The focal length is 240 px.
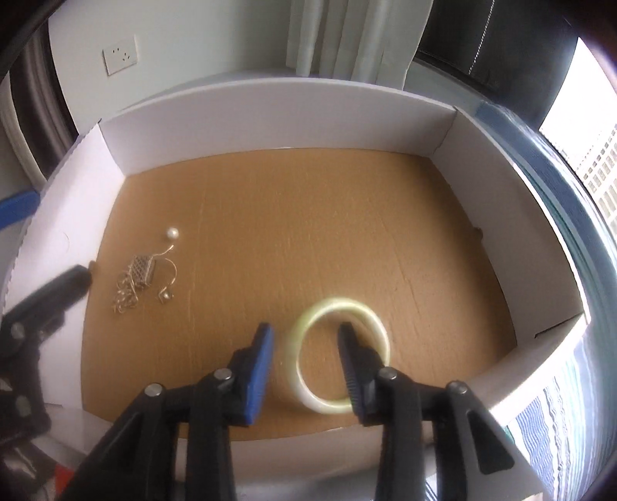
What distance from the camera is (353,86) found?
0.669ft

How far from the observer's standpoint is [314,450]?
12.2 centimetres

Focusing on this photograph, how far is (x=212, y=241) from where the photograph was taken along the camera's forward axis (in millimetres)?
196

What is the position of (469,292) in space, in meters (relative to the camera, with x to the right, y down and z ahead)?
(0.172, 0.036, 0.204)

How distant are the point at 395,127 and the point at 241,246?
0.24m

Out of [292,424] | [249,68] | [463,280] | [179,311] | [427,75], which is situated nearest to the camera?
[292,424]

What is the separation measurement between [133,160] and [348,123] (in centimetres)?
26.6

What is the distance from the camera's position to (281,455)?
4.64 inches

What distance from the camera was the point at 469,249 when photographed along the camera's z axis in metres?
0.23

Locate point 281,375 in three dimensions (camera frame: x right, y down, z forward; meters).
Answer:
(-0.016, 0.080, 0.149)

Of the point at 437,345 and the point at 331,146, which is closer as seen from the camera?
the point at 437,345

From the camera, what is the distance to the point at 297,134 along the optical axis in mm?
254

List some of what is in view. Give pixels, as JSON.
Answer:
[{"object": "blue-and-green striped cloth", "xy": [558, 424]}, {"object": "pale green bangle", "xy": [331, 304]}]

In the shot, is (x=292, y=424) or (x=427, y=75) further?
(x=427, y=75)

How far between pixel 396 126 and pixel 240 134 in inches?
7.60

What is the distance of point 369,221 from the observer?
232 mm

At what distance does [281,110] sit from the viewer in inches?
8.72

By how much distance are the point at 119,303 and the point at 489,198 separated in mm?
390
